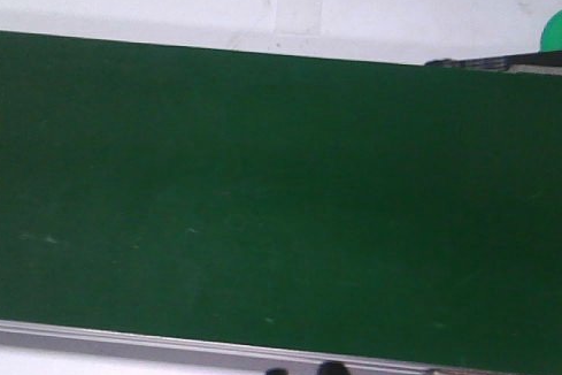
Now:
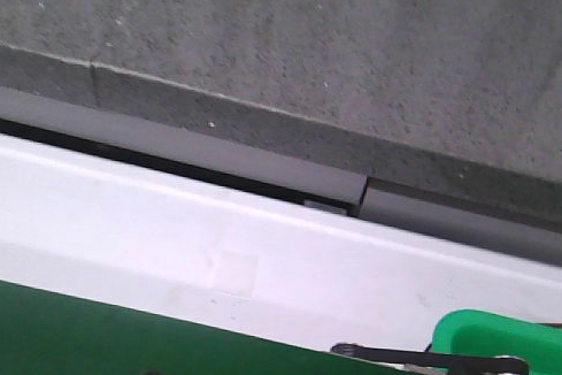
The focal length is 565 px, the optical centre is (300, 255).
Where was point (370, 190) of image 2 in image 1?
out of view
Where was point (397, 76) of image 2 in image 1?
out of view
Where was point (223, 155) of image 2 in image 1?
out of view
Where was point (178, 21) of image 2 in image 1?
out of view
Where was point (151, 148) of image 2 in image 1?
out of view
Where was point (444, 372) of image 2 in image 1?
[560, 68]
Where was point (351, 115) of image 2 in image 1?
out of view
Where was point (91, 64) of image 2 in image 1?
out of view
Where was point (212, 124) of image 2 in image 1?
out of view
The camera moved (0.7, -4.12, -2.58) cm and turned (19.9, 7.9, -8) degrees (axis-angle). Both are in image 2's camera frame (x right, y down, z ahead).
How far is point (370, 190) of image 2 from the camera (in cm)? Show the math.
Same point in image 1: out of view, so can't triangulate
Depth by eye ≈ 48.3 cm
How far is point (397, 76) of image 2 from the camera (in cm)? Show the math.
Same point in image 1: out of view, so can't triangulate
Depth by eye ≈ 47.8 cm
